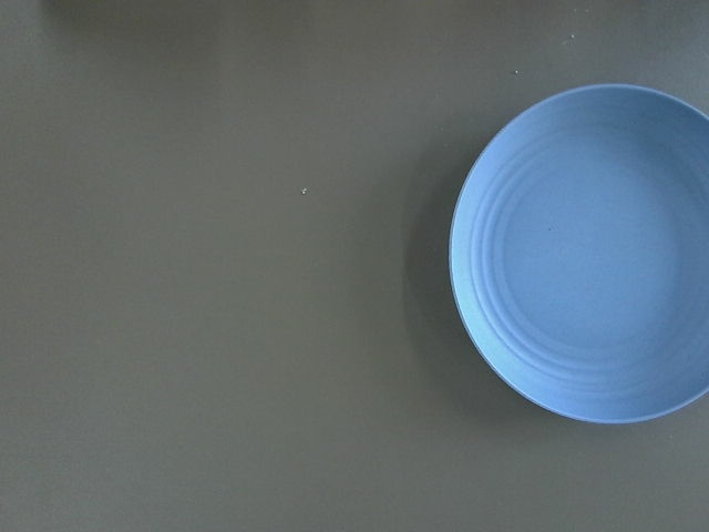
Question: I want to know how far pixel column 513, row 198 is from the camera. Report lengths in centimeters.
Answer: 35.7

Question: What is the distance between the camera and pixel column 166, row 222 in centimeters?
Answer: 34.8

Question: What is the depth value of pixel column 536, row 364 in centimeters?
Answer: 35.4

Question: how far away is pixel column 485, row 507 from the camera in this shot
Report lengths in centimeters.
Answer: 36.2

